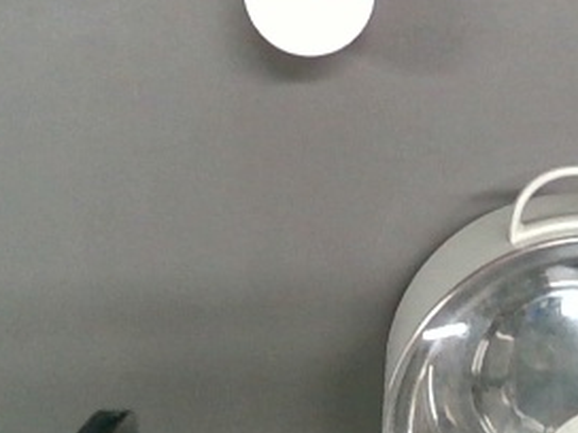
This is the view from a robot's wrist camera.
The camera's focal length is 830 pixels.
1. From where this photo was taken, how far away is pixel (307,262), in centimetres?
~59.6 centimetres
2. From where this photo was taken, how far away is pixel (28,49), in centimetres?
~60.1 centimetres
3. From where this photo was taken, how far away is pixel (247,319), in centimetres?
~61.1 centimetres
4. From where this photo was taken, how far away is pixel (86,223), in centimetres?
~61.8 centimetres
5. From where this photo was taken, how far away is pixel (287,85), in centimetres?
~57.5 centimetres
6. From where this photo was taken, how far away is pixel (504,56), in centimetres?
~54.5 centimetres
